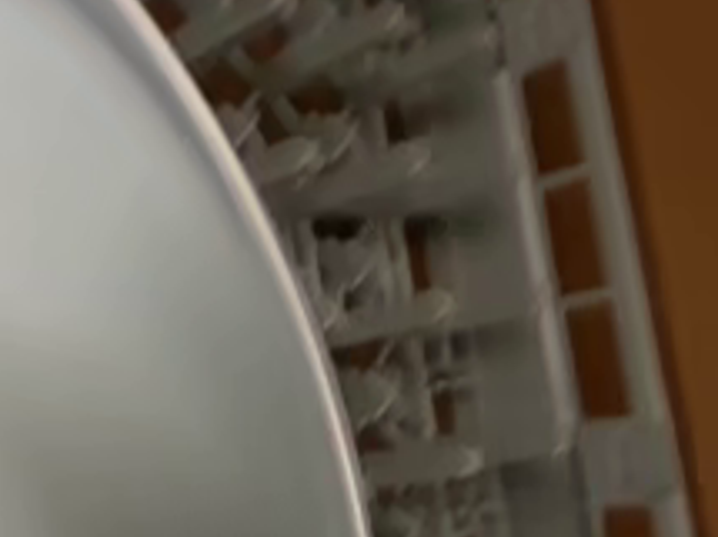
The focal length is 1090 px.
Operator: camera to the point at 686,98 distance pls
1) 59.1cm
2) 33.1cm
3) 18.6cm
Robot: 1) 59.1cm
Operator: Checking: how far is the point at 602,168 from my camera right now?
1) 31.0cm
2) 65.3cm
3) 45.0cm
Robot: 3) 45.0cm
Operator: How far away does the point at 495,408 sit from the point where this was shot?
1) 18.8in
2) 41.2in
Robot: 1) 18.8in
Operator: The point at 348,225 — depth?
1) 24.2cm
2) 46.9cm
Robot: 2) 46.9cm
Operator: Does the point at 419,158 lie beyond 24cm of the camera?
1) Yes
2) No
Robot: 1) Yes
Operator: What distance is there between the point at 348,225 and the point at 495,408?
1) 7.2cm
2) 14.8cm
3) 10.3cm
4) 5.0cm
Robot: 3) 10.3cm
